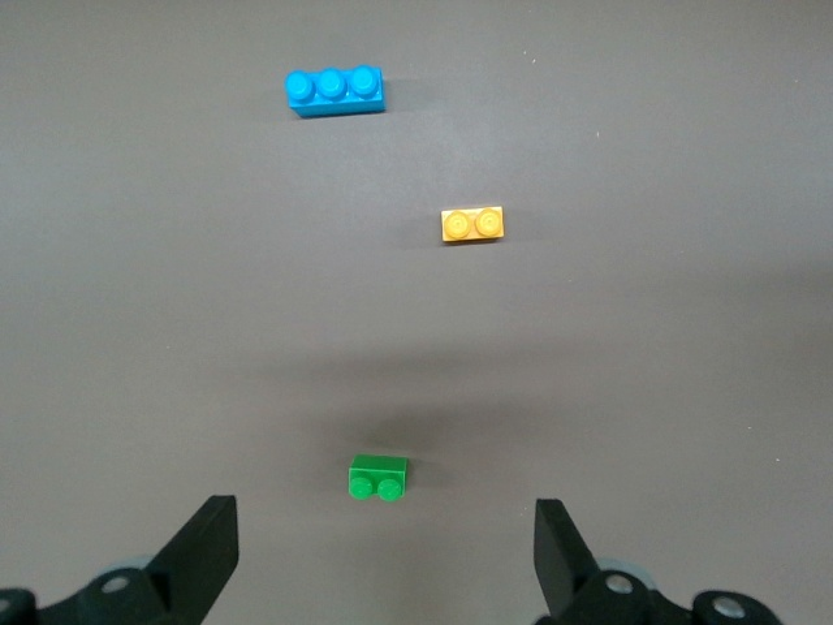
1. Pushing the yellow block near x=464, y=224 in a straight line until it touches the blue three-stud brick near x=331, y=91: which way does the yellow block near x=464, y=224 travel in the camera's view, right or left?
Left
2. Suppose a hand presses on the camera-view left side of the green two-stud brick near x=374, y=474 and shoves it sideways; will the green two-stud brick near x=374, y=474 go away from the gripper or toward the gripper?
Toward the gripper
3. Is the gripper's left side, from the camera's view, the side facing the green two-stud brick near x=374, y=474?
Yes
